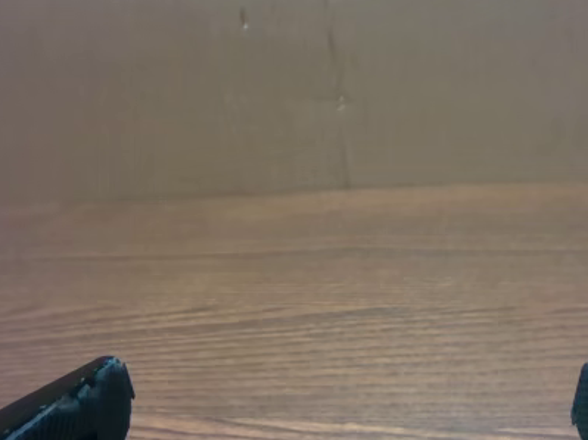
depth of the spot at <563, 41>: 49.3 cm
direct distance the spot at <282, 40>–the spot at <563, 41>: 32.2 cm
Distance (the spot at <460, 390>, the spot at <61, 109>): 62.3 cm
